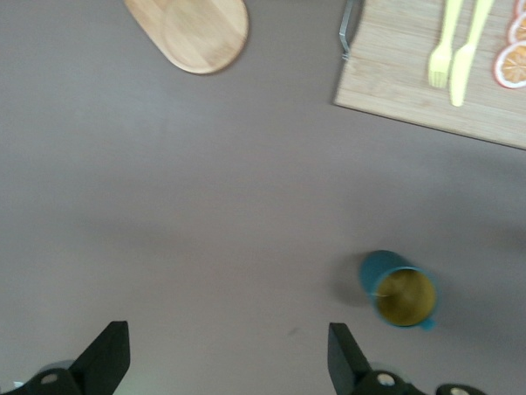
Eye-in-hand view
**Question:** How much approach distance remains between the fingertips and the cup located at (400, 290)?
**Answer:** Around 32.4 cm

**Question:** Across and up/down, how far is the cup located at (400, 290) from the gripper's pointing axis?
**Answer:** Right: 23.1 cm, then down: 7.9 cm

